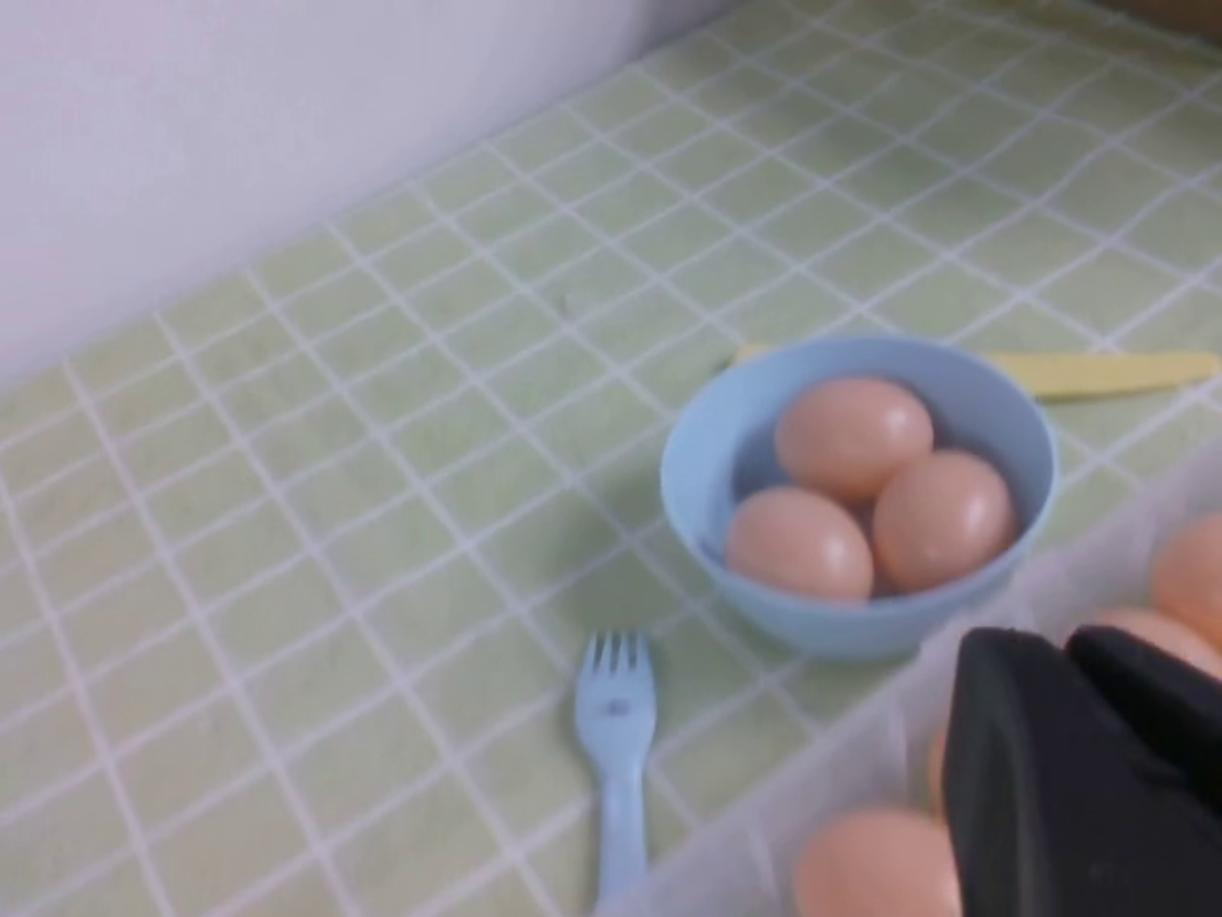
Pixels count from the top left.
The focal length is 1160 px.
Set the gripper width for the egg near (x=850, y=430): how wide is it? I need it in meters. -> 0.049 m
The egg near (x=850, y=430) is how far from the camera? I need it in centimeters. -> 39.0 cm
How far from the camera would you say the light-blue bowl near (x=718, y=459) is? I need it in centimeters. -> 41.2 cm
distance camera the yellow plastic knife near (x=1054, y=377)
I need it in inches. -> 17.1 in
